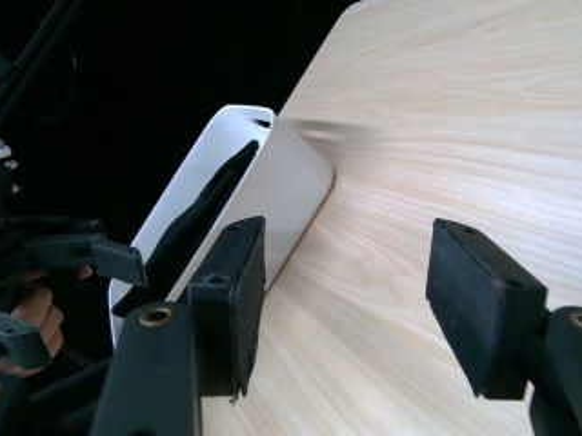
### Let me know how far beyond pixel (213, 366) pixel (260, 86) sits along the viewing direction.
1) 236.9 cm 2) 108.3 cm
2) 108.3 cm

### Is pixel (84, 246) out past 20 cm from the camera?
1) Yes 2) No
1) Yes

### Give the depth of pixel (122, 246) relative to the camera.
1) 61.1 cm 2) 39.1 cm 3) 95.2 cm 4) 25.1 cm
4) 25.1 cm

### What distance separates pixel (564, 117) from the camera?
1) 16.7 cm 2) 11.3 cm 3) 7.6 cm 4) 24.8 cm
4) 24.8 cm

### Where along the depth axis is pixel (531, 184), counting from the camera?
1) 24.3 cm 2) 12.3 cm 3) 17.3 cm
1) 24.3 cm

